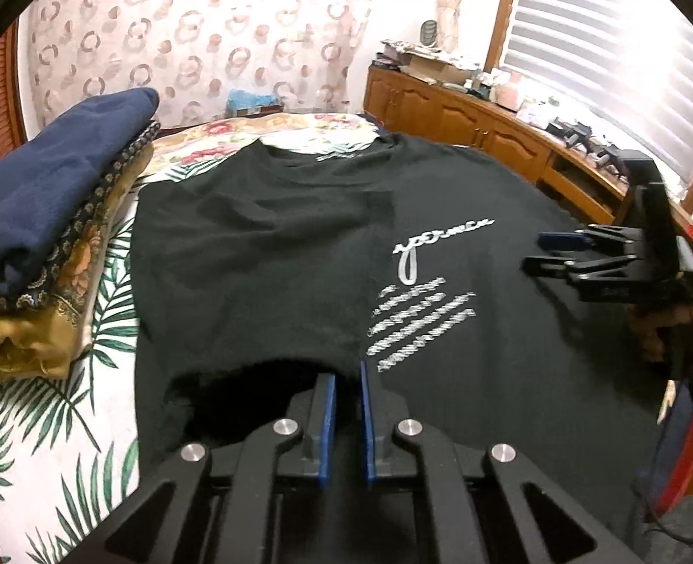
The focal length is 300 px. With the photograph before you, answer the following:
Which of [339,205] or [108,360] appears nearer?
[108,360]

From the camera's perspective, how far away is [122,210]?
23.1cm

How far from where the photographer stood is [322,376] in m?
0.108

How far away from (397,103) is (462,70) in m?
0.523

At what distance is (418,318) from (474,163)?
0.324 metres

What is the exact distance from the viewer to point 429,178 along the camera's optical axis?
1.063 feet

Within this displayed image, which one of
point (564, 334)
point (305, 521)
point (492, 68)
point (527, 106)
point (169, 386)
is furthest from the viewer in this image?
point (492, 68)

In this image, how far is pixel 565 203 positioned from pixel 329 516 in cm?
154.1

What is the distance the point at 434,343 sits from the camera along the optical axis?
170 millimetres

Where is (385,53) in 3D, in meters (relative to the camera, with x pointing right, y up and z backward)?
(0.263, 1.608, -1.665)

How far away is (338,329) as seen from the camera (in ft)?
0.515

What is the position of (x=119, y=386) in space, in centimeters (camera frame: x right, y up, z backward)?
(-12.6, -5.7, -12.5)

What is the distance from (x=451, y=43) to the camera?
4.888 feet

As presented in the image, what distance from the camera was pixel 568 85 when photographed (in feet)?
3.487

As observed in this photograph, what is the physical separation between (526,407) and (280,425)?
0.146 m

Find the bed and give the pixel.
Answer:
[59,456]

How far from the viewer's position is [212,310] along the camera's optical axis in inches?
6.17

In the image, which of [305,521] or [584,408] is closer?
[305,521]
